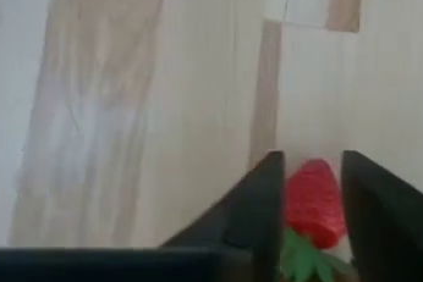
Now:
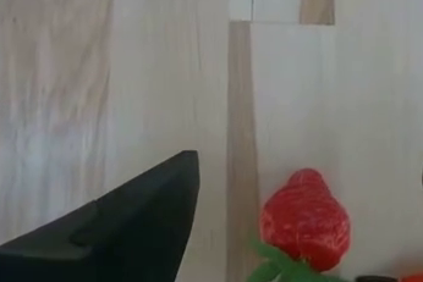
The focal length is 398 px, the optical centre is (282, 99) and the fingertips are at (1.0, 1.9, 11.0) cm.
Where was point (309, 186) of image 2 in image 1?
[319, 174]
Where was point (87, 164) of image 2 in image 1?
[129, 136]
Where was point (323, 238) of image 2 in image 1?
[326, 221]
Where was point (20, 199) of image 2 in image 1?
[72, 158]
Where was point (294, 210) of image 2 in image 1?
[304, 194]
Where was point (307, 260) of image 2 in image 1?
[311, 237]
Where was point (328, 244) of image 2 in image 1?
[330, 226]
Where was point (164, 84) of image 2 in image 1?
[201, 73]
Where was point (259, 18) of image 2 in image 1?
[291, 20]
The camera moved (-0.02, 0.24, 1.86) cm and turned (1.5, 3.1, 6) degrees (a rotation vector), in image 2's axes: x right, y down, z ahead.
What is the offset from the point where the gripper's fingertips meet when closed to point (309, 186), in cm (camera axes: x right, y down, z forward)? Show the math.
In image 1: (319, 174)
Lens distortion: small
Without the rotation = (319, 174) rotated by (-1.5, -3.1, -6) degrees = (306, 181)
Disparity in y = 181 − 186 = -5 px, too small to triangulate
Depth ≈ 13.5 cm
Right of the camera = (x − centre x) × depth / focal length = (309 − 282) × 13.5 / 398 = 0.9 cm
Down from the camera = (y − centre y) × depth / focal length = (186 − 99) × 13.5 / 398 = 3.0 cm
From the fingertips = (right, down, depth) − fingertips = (0.9, 3.0, 13.5) − (1.0, 1.9, 11.0) = (-0.1, 1.1, 2.5) cm
Would the fingertips close on that exact spot? no
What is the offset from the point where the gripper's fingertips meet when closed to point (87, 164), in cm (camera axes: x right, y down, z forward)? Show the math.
In image 1: (129, 136)
Lens distortion: small
Without the rotation = (129, 136) rotated by (-1.5, -3.1, -6) degrees = (109, 165)
Disparity in x = 109 − 87 = 22 px
Pixels from centre = 109 − 282 = -173 px
Depth = (focal length × move right − pixels from centre × move ahead) / disparity = (398 × (-0.02) − (-173) × 1.86) / 22 = (-7.96 − (-321.78)) / 22 = 313.82 / 22 = 14.3 cm
Right of the camera = (x − centre x) × depth / focal length = (87 − 282) × 14.3 / 398 = -7.0 cm
Down from the camera = (y − centre y) × depth / focal length = (164 − 99) × 14.3 / 398 = 2.3 cm
From the fingertips = (right, down, depth) − fingertips = (-7.0, 2.3, 14.3) − (1.0, 1.9, 11.0) = (-8.0, 0.4, 3.3) cm
Would the fingertips close on that exact spot? no
